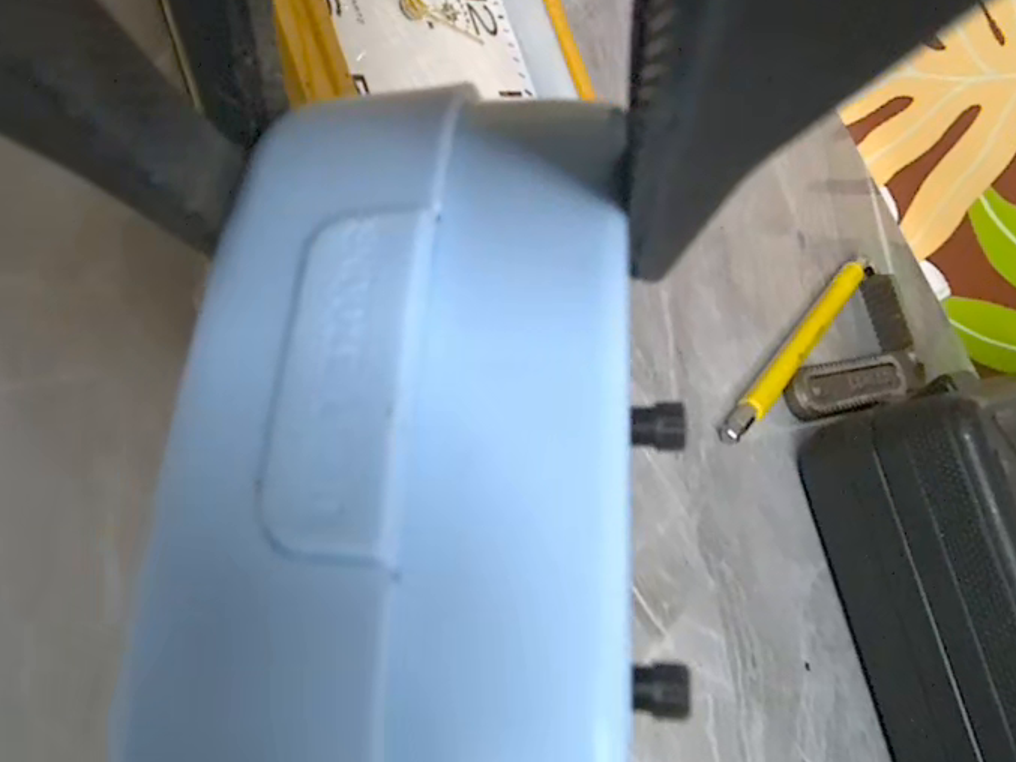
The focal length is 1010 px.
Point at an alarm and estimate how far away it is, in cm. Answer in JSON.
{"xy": [402, 591], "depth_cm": 7.3}
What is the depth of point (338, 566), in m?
0.074
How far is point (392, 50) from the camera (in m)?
0.245
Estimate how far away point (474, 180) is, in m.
0.090
